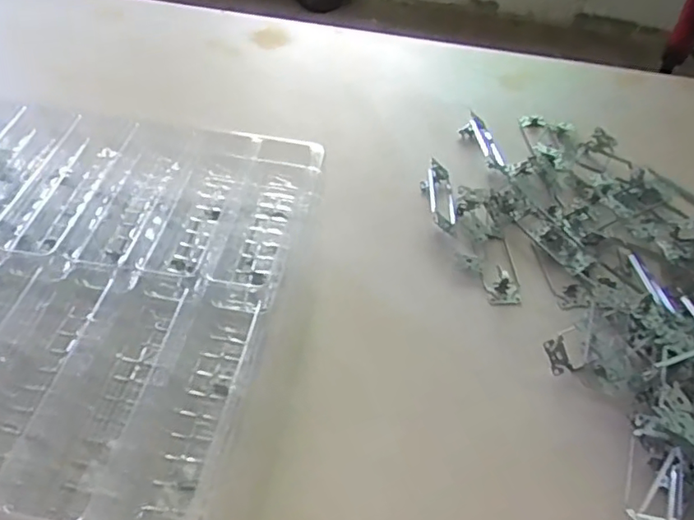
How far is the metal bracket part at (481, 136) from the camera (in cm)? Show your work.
Edge pixels: (462, 126), (505, 166)
True span ≈ 7.3 cm
Span in the image = √((505 − 462)² + (166 − 126)²) = 59 px
Focal length ≈ 580 px
Depth = focal length × true span ÷ span in the image = 580 × 7.3 ÷ 59 = 71.8 cm
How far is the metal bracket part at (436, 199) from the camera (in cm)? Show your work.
Edge pixels: (431, 159), (448, 232)
True span ≈ 8.5 cm
Span in the image = √((448 − 431)² + (232 − 159)²) = 75 px
Depth = focal length × true span ÷ span in the image = 580 × 8.5 ÷ 75 = 65.7 cm
